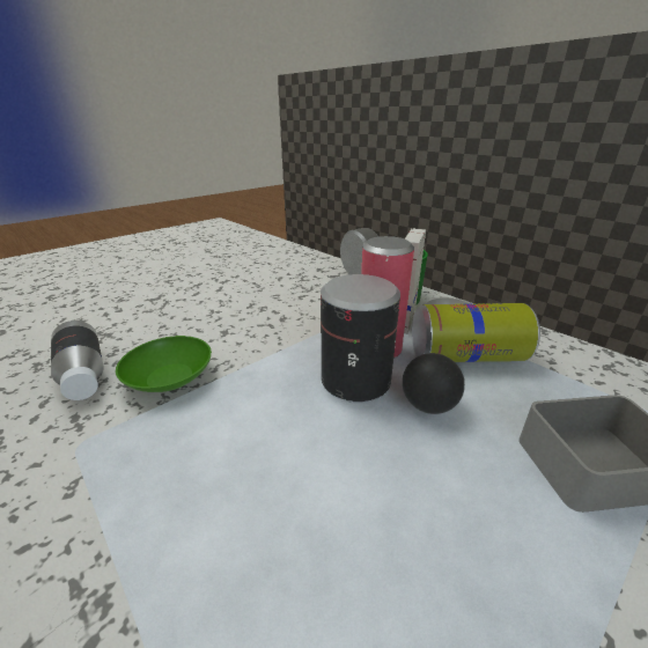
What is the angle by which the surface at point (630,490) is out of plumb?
About 0 degrees.

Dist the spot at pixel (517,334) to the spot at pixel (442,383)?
About 5.0 in.

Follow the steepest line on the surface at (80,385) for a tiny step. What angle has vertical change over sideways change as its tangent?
About 90 degrees.

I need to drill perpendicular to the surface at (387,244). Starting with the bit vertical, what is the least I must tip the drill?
About 1 degree.

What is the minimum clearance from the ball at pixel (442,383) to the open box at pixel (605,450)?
About 2.1 in.

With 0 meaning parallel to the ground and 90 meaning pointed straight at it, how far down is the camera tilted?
About 30 degrees.

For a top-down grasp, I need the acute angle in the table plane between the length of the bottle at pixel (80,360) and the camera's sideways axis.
About 57 degrees.

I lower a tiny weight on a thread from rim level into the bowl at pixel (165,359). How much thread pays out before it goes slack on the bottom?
About 0.9 in.

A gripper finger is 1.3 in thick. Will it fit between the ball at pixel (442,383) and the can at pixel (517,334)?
No.

